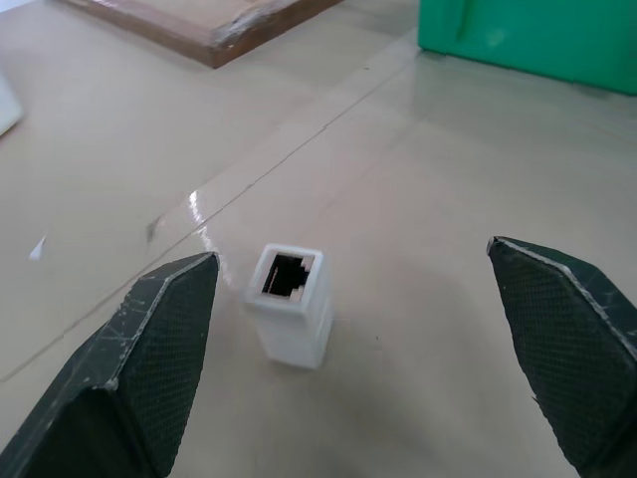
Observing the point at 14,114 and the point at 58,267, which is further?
the point at 14,114

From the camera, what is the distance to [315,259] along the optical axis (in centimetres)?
10.6

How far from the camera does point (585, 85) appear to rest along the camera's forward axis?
0.657 ft

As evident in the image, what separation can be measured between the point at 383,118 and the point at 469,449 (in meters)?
0.16

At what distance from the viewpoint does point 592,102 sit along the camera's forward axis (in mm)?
190

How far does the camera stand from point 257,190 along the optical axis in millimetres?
177

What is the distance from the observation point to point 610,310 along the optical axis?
0.06m

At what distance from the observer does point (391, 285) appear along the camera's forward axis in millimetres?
129

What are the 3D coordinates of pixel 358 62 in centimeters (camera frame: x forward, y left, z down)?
(24.7, -2.5, -11.3)

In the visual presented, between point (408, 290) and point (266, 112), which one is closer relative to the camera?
point (408, 290)

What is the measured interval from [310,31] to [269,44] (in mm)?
32

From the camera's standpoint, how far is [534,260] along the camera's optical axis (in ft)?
0.26

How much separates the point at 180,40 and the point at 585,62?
0.855ft

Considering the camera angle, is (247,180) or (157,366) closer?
(157,366)

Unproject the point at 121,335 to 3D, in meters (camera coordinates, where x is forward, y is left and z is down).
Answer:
(0.062, 0.031, 0.015)

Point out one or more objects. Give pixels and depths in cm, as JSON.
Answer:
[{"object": "white coupler", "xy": [290, 306], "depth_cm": 9.8}]

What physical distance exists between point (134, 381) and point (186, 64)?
271 mm

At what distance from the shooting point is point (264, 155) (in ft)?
0.64
